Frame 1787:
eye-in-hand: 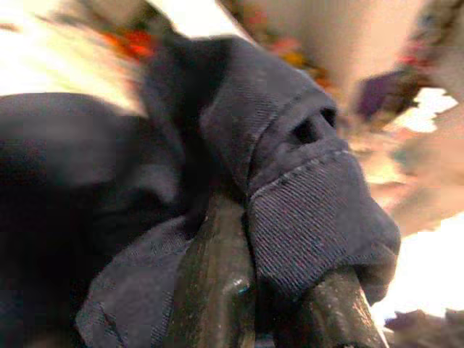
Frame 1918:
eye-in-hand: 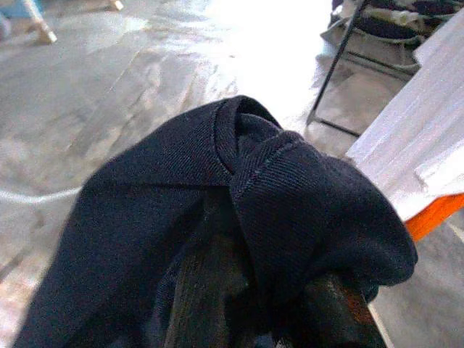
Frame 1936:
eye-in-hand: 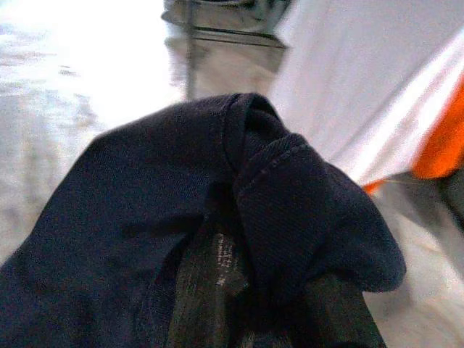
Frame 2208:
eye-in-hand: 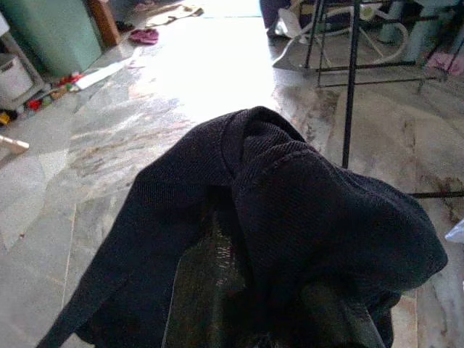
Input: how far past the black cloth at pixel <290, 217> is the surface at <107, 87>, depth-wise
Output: approx. 151 cm
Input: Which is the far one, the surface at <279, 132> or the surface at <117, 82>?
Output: the surface at <117, 82>
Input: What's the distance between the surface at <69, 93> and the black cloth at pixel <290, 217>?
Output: approx. 180 cm
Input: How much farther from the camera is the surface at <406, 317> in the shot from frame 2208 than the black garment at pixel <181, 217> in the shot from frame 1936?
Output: 62 cm
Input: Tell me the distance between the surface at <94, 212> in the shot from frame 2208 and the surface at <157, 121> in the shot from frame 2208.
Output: approx. 51 cm
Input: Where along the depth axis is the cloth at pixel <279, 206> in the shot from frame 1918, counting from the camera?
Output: approx. 6 cm
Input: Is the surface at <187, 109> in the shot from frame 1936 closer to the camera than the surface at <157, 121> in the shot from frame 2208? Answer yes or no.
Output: yes
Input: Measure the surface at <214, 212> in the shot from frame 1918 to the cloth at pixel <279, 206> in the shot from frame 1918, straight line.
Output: approx. 2 cm
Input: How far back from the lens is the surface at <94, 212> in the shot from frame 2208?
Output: approx. 101 cm
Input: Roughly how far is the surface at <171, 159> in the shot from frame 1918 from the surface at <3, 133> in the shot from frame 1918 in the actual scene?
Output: approx. 121 cm
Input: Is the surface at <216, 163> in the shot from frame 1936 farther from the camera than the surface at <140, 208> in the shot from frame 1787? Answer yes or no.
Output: no
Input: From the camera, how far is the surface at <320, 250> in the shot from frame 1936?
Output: approx. 6 cm
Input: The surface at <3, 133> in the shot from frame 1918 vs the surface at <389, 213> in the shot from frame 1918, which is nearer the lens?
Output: the surface at <389, 213> in the shot from frame 1918
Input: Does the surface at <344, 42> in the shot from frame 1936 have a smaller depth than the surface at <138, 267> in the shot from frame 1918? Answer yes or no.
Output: no
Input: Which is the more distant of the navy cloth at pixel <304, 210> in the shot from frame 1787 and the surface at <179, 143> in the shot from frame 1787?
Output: the surface at <179, 143> in the shot from frame 1787
